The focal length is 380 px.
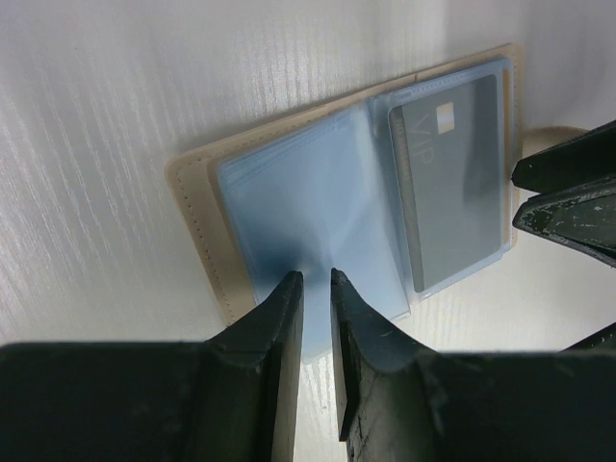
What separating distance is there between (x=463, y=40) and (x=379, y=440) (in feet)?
0.509

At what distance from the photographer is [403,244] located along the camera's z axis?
0.167m

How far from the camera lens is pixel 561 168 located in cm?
16.6

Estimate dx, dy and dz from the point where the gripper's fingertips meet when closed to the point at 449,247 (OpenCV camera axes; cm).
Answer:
(6.4, -1.1, 2.9)

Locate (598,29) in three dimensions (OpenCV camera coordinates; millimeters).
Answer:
(140, -99, 183)

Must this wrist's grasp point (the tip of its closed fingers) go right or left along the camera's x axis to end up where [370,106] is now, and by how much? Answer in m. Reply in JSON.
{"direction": "right", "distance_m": 0.020}

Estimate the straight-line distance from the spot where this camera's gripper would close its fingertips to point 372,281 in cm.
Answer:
3.2

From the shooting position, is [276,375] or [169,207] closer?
[276,375]

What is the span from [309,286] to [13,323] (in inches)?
3.93

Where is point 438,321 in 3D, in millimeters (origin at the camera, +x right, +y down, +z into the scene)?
(68, 49, 204)

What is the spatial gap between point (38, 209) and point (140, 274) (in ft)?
0.116

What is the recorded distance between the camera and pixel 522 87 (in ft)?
0.567

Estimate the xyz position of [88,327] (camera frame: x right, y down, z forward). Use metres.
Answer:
(-0.076, 0.032, 0.126)

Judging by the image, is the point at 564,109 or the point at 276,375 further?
the point at 564,109

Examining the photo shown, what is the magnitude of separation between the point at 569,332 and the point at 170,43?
0.311 meters

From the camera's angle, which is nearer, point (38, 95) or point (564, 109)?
point (38, 95)

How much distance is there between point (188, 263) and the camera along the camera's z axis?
0.437ft

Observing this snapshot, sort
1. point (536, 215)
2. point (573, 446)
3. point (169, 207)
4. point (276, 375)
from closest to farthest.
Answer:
1. point (573, 446)
2. point (276, 375)
3. point (169, 207)
4. point (536, 215)

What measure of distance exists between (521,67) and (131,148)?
0.549 ft

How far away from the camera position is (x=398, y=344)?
7.8cm

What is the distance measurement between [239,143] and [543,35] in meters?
0.149

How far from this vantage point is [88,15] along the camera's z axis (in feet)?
0.326

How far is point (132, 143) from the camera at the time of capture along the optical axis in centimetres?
11.4

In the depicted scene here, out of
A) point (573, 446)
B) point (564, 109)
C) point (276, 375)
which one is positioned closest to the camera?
point (573, 446)

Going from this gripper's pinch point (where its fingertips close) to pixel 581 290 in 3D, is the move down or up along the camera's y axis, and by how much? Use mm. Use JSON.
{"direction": "down", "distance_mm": 22}

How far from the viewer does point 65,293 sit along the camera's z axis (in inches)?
4.69

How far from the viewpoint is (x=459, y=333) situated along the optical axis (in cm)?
21.6
